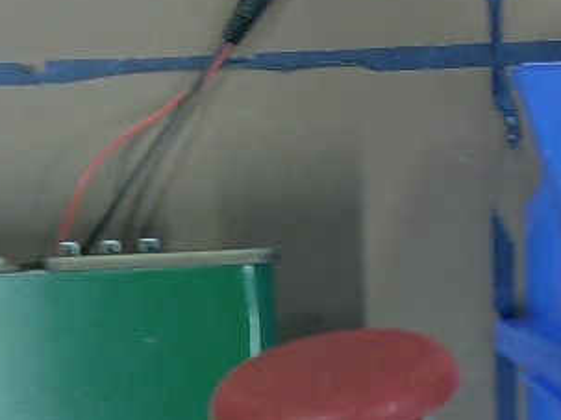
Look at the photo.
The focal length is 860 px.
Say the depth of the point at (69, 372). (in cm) 30.9 centimeters
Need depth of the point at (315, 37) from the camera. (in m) 0.376 meters
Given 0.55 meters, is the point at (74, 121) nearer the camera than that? Yes
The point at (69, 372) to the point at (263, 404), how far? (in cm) 18.8 centimeters
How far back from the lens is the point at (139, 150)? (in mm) 378 millimeters
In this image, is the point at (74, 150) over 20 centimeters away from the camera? Yes
